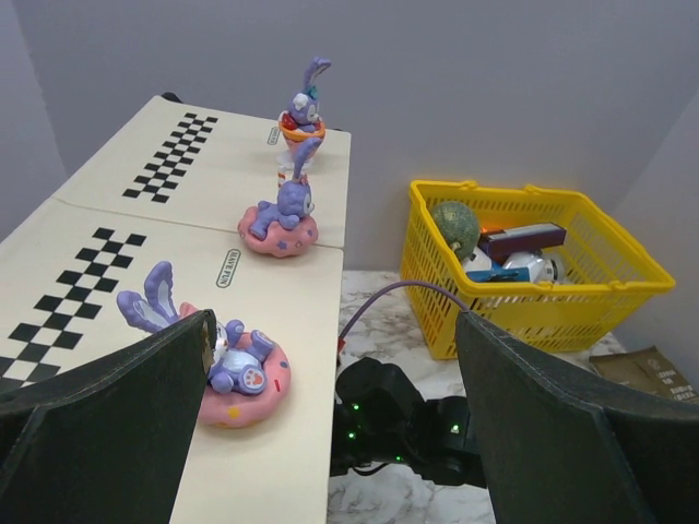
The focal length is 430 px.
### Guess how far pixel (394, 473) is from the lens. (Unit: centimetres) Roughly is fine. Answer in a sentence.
Looking through the camera, pixel (394, 473) is about 67 centimetres away.

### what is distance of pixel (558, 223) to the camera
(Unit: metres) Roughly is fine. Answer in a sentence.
Looking through the camera, pixel (558, 223) is about 1.03 metres away.

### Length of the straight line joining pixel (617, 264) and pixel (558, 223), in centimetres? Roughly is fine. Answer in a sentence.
A string stretched from pixel (617, 264) to pixel (558, 223) would measure 18 centimetres.

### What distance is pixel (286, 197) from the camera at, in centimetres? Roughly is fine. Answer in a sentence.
From the viewpoint of this photo, pixel (286, 197) is 33 centimetres away.

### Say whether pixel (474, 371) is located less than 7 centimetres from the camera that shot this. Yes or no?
No.

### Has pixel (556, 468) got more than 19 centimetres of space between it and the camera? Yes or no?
No.

